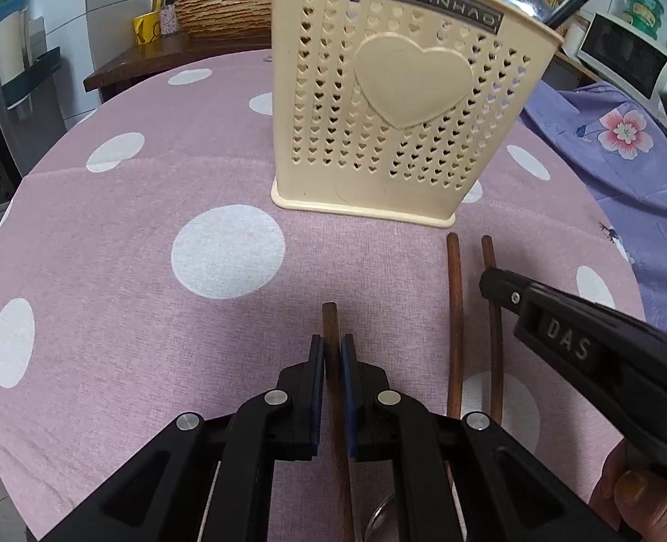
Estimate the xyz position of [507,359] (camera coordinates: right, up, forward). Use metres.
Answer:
(0.105, -0.054, 0.145)

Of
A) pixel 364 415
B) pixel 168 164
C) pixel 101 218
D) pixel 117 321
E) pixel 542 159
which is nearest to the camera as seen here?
pixel 364 415

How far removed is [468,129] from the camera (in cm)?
12.7

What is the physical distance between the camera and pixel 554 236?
21.8 cm

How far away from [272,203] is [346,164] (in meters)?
0.06

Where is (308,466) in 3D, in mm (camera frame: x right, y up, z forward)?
(-11, -87, 105)

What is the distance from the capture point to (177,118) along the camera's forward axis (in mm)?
240

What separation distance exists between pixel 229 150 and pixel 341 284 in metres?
0.15

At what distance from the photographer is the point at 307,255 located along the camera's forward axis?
0.17 meters

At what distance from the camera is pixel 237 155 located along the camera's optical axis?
21.1 cm

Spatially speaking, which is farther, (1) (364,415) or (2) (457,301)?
(2) (457,301)

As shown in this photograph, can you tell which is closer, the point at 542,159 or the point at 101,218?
the point at 101,218

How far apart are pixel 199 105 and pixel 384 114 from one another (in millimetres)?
245

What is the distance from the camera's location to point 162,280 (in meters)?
0.14

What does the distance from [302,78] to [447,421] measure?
14.7 centimetres

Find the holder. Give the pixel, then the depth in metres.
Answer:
(395, 94), 0.115 metres

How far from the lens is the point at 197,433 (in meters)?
0.06

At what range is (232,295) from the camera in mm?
146
